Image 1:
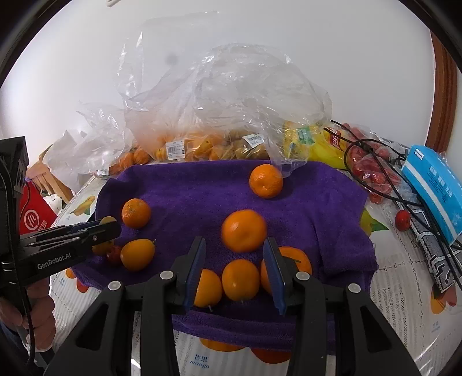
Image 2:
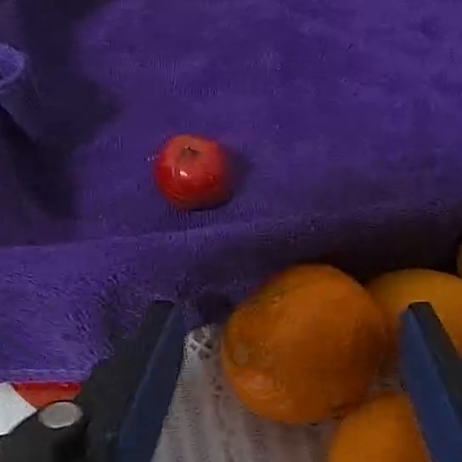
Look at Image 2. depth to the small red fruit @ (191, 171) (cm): 15.8
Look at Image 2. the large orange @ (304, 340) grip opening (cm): 4.2
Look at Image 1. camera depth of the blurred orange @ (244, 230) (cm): 16.2
